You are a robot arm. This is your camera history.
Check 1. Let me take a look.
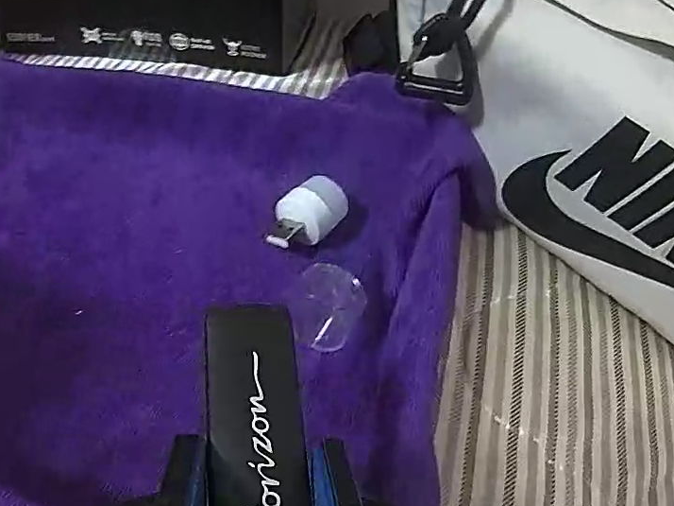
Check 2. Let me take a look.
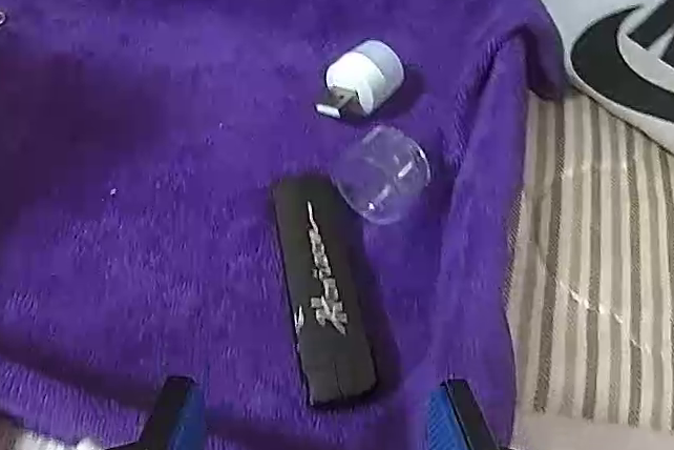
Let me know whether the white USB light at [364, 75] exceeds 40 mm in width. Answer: no
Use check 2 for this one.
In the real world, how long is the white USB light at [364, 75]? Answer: approximately 37 mm
